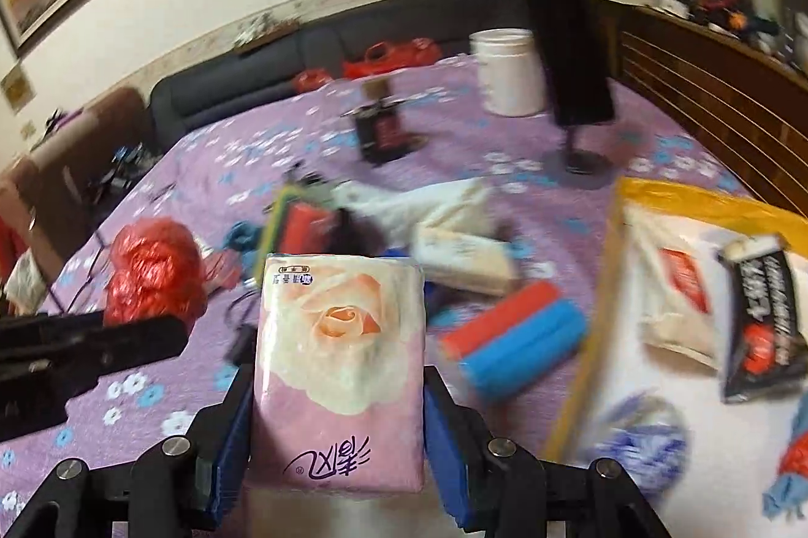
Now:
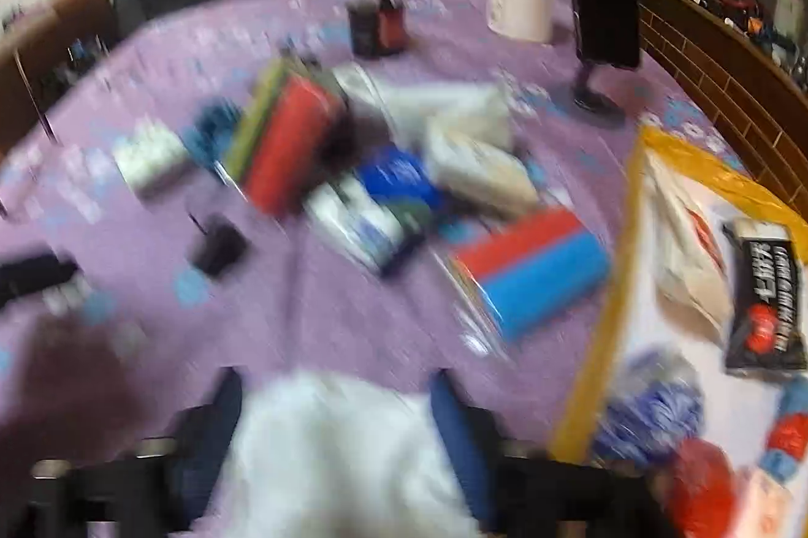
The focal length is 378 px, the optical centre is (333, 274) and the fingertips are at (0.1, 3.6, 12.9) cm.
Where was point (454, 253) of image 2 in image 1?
[442, 338]
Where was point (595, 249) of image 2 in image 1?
[574, 313]
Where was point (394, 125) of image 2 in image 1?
[387, 232]
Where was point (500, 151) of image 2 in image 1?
[482, 239]
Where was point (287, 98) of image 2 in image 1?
[291, 221]
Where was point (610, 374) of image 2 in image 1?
[587, 428]
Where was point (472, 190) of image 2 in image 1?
[454, 281]
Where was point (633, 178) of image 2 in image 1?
[618, 232]
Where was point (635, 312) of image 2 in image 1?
[616, 364]
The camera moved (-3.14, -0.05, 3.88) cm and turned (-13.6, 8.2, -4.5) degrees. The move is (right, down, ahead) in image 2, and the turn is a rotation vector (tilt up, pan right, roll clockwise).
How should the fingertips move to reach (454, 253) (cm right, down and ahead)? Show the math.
Same point in image 1: (442, 338)
Lens distortion: small
Without the rotation = (442, 338) rotated by (13.6, -8.2, 4.5) degrees = (382, 253)
Disparity in x = 382 - 454 = -72 px
Pixels from centre = 382 - 333 = 49 px
Depth = (focal length * move right - pixels from centre * move ahead) / disparity = (378 * (-3.14) - 49 * 3.88) / (-72) = (-1186.92 - 190.12) / (-72) = -1377.04 / (-72) = 19.1 cm
Right of the camera ≈ 6.4 cm
Down from the camera ≈ -1.1 cm
Offset = (right, down, depth) - fingertips = (6.4, -1.1, 19.1) - (0.1, 3.6, 12.9) = (6.3, -4.7, 6.2) cm
Would closing now pinch that exact spot? no
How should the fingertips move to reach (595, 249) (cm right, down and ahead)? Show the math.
Same point in image 1: (574, 313)
Lens distortion: too large to triangulate
Depth by eye ≈ 16.8 cm
Right of the camera ≈ 14.1 cm
Down from the camera ≈ -1.3 cm
Offset = (right, down, depth) - fingertips = (14.1, -1.3, 16.8) - (0.1, 3.6, 12.9) = (14.0, -4.9, 3.9) cm
Would closing now pinch that exact spot? no
